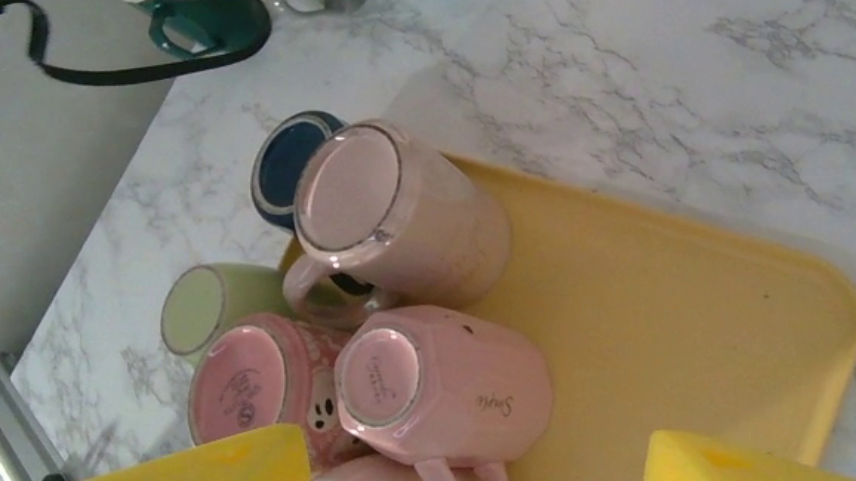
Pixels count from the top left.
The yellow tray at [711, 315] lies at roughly 31.1 cm from the camera.
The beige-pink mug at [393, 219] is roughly 12.9 cm across.
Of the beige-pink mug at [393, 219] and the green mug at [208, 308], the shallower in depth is the beige-pink mug.
